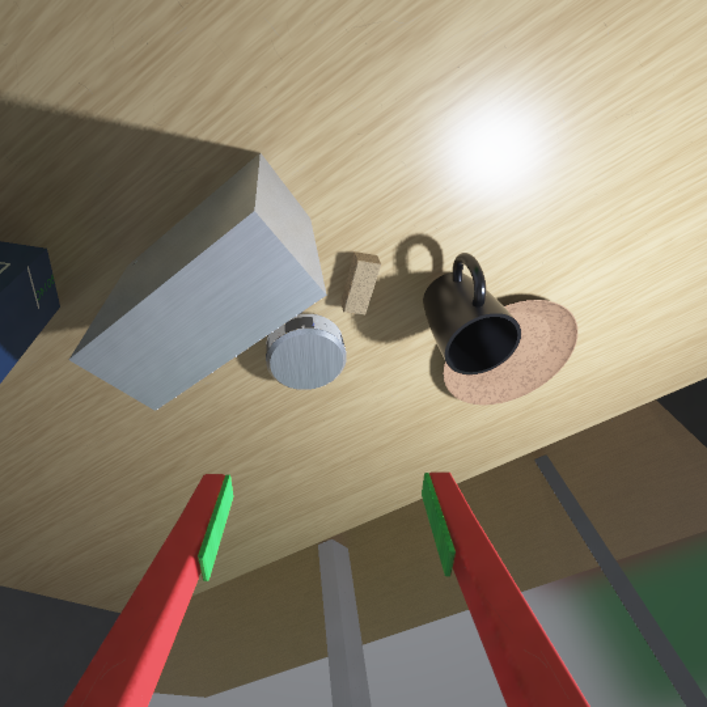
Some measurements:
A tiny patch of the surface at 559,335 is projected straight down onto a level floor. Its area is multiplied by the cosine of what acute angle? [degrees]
approx. 26 degrees
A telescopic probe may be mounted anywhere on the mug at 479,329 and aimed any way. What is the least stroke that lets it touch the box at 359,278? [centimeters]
approx. 6.0 cm
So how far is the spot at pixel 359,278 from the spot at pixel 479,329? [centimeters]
approx. 14.1 cm
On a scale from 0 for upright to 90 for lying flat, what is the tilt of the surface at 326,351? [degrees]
approx. 90 degrees
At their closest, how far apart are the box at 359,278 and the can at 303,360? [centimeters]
approx. 2.2 cm
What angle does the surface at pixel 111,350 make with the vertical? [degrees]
approx. 90 degrees
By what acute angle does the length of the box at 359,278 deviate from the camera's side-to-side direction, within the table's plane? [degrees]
approx. 75 degrees
